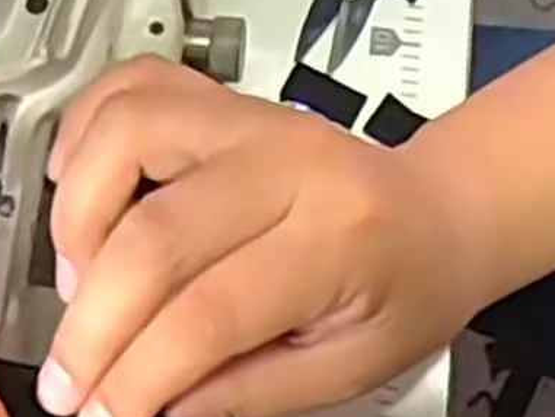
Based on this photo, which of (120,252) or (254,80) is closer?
(120,252)

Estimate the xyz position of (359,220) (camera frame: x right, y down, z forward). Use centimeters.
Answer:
(1.9, 0.3, 26.8)

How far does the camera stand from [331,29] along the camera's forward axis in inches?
16.75

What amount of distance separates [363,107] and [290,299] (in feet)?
0.545

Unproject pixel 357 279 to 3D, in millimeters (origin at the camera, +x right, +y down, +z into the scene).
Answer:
(19, 17, 270)

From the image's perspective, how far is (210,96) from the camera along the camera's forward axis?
0.298m

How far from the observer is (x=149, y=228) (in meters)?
0.262

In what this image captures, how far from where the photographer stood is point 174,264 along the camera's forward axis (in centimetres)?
26.4

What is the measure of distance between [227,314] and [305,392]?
0.041 metres

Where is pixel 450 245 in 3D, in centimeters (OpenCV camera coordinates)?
(4.5, 1.0, 29.9)

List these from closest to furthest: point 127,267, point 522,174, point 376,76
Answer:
1. point 127,267
2. point 522,174
3. point 376,76

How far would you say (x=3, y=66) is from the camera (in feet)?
0.971

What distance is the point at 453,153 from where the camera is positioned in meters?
0.324

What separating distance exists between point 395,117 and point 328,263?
0.162 meters

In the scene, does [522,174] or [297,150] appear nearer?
[297,150]

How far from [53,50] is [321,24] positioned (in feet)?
0.488

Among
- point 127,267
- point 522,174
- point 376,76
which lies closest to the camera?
point 127,267

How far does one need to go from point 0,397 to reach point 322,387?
7.9cm

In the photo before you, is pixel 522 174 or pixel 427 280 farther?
pixel 522 174

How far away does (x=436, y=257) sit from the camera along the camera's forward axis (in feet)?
0.959

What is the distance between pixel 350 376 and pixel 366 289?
0.033 metres

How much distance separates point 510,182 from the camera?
0.321 meters

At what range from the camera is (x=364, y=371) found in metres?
0.297
